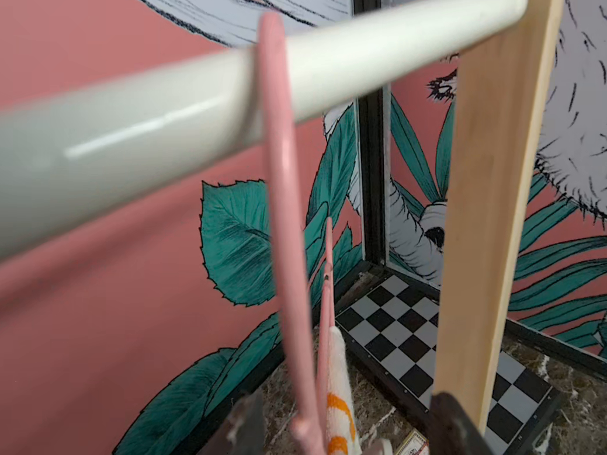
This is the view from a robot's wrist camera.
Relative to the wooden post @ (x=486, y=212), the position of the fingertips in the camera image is lower.
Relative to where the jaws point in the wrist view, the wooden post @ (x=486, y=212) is 1.3cm up.
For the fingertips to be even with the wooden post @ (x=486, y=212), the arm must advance 6.6cm.
